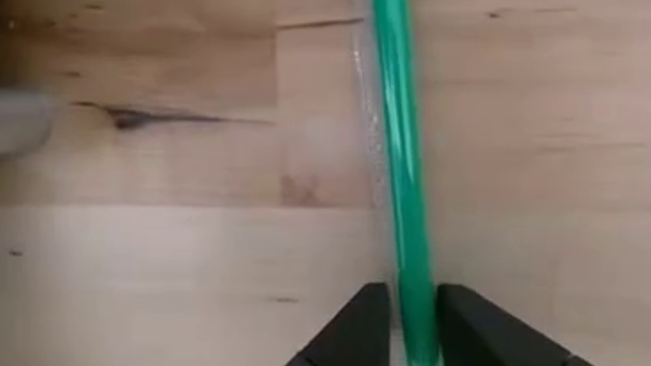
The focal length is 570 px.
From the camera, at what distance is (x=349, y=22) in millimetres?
101

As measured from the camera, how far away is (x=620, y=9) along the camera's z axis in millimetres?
90

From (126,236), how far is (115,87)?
3.0cm

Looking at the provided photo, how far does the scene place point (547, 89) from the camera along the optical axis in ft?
0.31

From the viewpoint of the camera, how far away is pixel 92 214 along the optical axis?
12.1cm

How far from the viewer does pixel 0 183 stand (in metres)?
0.13

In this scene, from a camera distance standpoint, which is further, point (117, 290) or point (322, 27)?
point (117, 290)

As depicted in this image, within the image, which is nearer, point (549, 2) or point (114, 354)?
point (549, 2)

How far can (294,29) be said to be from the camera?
0.10m

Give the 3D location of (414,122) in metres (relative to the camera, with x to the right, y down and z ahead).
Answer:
(0.016, -0.010, 0.099)

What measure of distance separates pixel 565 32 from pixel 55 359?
125mm

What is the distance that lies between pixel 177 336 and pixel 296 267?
0.104ft

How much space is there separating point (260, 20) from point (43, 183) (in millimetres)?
58

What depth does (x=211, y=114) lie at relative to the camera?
11.0 cm

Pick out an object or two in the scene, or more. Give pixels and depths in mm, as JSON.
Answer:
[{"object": "green straw", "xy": [390, 101], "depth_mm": 98}]

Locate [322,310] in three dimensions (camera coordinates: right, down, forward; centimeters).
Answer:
(0.0, 2.5, 11.2)

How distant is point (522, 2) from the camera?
0.306ft
